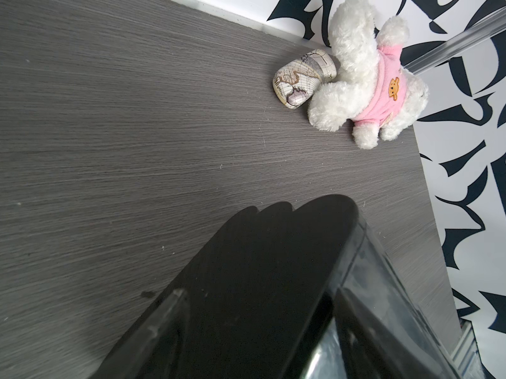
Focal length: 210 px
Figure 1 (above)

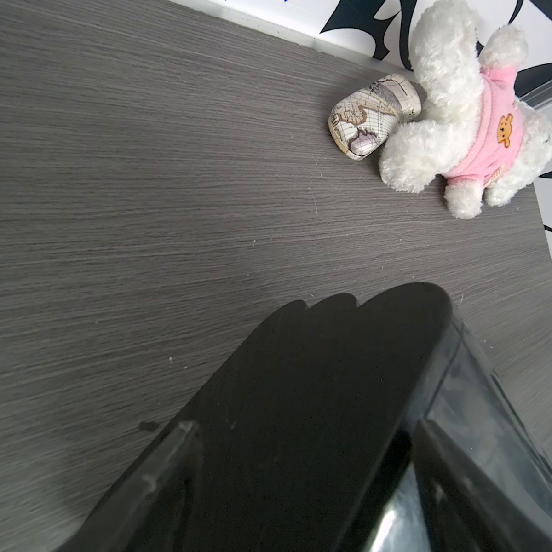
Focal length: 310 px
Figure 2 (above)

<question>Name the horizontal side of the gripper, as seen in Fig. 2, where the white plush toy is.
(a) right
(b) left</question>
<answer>(a) right</answer>
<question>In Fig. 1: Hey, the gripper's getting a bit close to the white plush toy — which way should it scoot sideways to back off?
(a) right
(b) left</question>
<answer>(b) left</answer>
